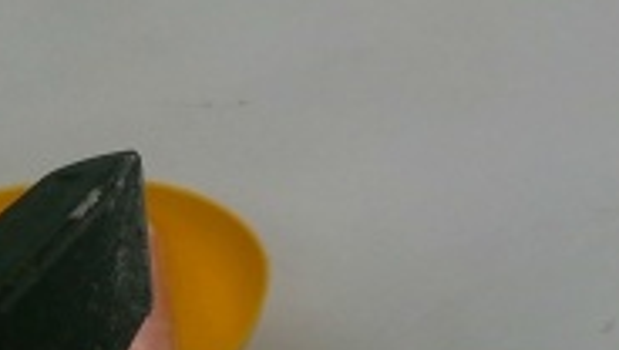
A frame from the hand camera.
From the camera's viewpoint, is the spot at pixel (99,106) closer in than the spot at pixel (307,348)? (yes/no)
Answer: no
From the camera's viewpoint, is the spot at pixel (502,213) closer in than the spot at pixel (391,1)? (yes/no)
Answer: yes
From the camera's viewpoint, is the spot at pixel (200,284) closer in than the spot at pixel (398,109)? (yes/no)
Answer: yes
